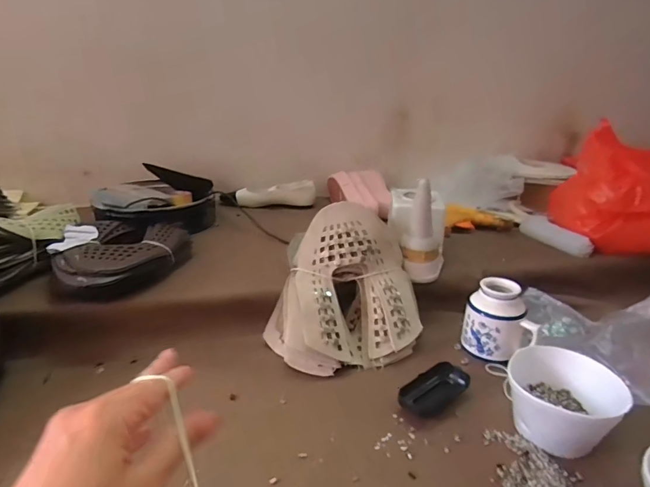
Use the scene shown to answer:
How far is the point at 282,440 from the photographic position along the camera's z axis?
519mm

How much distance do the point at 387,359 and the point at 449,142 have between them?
2.579 ft

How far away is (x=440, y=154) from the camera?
127.0 centimetres

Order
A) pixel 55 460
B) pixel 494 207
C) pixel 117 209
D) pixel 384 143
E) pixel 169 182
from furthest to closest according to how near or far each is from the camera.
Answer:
pixel 384 143 > pixel 494 207 > pixel 169 182 > pixel 117 209 > pixel 55 460

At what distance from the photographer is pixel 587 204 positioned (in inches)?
36.00

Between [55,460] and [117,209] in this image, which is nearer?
[55,460]

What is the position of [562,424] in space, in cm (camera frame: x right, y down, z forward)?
(26.6, 20.3, 48.6)

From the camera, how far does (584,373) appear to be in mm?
554

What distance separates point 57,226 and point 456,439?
2.370ft

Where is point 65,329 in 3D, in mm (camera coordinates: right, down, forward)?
(-392, 130, 652)

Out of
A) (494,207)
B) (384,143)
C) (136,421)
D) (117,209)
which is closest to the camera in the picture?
(136,421)

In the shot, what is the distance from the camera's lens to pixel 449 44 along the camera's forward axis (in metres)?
1.116

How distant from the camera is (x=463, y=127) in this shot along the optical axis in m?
1.191

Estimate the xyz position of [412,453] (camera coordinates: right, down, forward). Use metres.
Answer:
(0.102, 0.247, 0.510)

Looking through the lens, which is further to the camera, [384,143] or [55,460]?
[384,143]

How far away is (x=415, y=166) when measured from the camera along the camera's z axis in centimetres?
132.8

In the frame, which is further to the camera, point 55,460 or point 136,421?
point 136,421

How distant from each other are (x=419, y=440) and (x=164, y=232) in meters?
0.557

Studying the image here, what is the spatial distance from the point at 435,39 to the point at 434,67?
7.0cm

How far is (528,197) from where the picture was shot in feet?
3.857

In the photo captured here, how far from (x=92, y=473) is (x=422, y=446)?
405mm

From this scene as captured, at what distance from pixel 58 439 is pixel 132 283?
1.758 feet

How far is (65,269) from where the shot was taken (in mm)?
638
